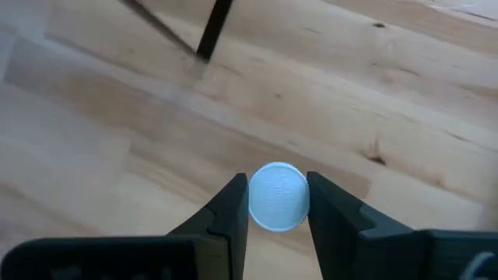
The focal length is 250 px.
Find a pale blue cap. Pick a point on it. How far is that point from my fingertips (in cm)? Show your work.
Where the fingertips would meet: pixel (278, 183), depth ≈ 10.9 cm
Pale blue cap: pixel (278, 197), depth ≈ 9.9 cm
Forward = object depth - fingertip depth = 9.9 - 10.9 = -1.0 cm
Right of the fingertips ≈ -0.1 cm
Down from the fingertips ≈ 0.4 cm
Distance = sqrt(forward^2 + right^2 + down^2) = sqrt((-1.0)^2 + (-0.1)^2 + 0.4^2) = 1.1 cm
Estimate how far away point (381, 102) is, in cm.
17.2
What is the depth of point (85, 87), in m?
0.19
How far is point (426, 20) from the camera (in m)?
0.17
